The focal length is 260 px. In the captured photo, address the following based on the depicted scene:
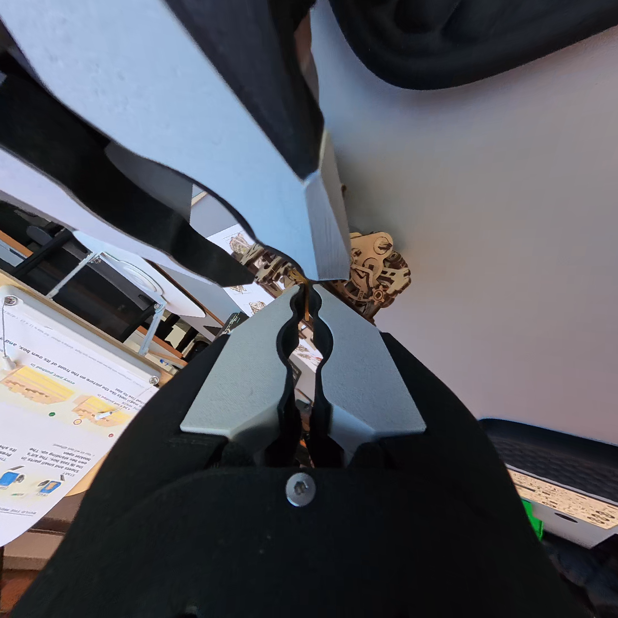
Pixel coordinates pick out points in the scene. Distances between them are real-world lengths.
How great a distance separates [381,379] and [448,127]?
11.4cm

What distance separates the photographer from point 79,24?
3.0cm

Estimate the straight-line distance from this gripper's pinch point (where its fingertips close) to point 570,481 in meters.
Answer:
0.413

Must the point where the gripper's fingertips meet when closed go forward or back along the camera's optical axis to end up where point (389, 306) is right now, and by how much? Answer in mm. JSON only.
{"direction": "forward", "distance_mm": 78}

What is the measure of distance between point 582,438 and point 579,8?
349mm

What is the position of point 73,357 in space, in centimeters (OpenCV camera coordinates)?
(-31.4, 6.5, 34.6)

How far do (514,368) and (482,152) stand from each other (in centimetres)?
18.8

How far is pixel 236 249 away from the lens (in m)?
0.266

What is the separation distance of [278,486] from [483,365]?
0.250m

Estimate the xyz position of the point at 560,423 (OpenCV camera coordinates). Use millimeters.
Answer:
(249, 113, 257)

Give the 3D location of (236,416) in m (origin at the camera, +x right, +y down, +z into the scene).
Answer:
(-0.019, 0.028, 0.068)

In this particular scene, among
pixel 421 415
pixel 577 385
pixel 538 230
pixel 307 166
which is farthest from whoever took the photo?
pixel 577 385

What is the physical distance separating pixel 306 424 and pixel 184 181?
0.769 m

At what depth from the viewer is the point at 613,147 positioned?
97mm

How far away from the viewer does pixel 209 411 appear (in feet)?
0.226

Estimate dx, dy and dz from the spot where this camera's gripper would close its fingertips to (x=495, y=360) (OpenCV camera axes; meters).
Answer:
(0.162, 0.059, 0.072)

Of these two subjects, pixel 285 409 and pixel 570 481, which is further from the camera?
pixel 570 481

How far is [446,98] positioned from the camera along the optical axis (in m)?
0.107

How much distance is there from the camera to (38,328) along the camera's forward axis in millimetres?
316

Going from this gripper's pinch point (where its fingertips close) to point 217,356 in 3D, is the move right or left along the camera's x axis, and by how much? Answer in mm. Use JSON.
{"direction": "left", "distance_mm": 30}

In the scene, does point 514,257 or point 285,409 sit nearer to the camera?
point 285,409

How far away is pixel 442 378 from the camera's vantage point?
0.292 meters

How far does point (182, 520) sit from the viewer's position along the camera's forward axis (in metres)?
0.046

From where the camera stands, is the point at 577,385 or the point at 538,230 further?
the point at 577,385

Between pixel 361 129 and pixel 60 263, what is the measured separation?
1.393 meters

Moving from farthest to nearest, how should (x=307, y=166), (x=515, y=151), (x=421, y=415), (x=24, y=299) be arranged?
(x=24, y=299) > (x=515, y=151) > (x=421, y=415) > (x=307, y=166)

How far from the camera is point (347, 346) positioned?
9.0 centimetres
